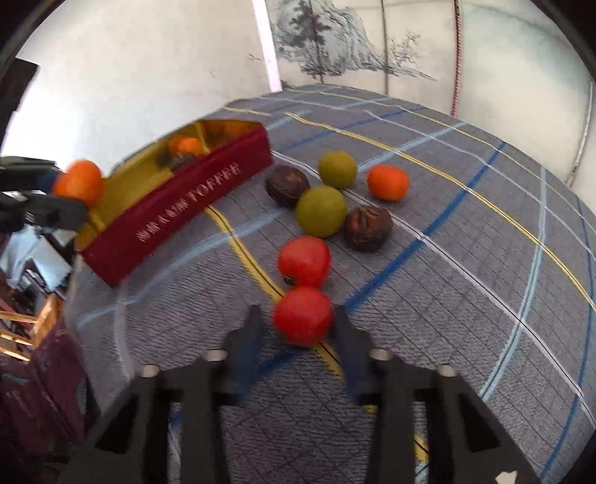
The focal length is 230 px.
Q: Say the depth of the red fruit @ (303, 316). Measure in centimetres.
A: The camera is 10.3 cm from the red fruit @ (303, 316).
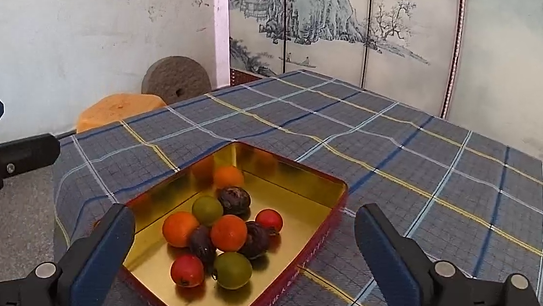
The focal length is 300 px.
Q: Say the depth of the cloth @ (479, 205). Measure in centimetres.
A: The camera is 33.5 cm from the cloth @ (479, 205).
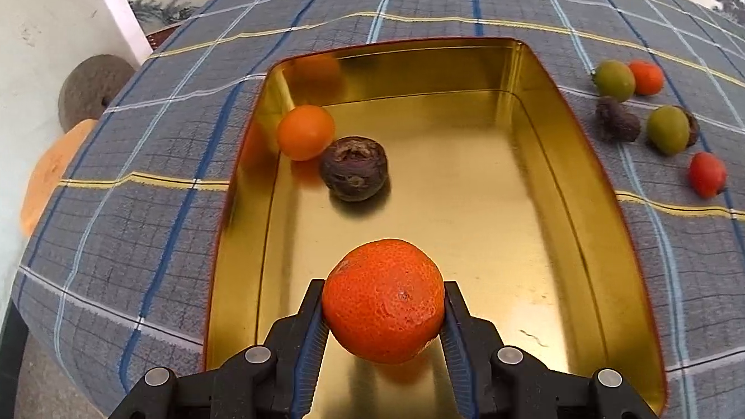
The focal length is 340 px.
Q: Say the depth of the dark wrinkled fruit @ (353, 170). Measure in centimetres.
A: The camera is 18.5 cm from the dark wrinkled fruit @ (353, 170).
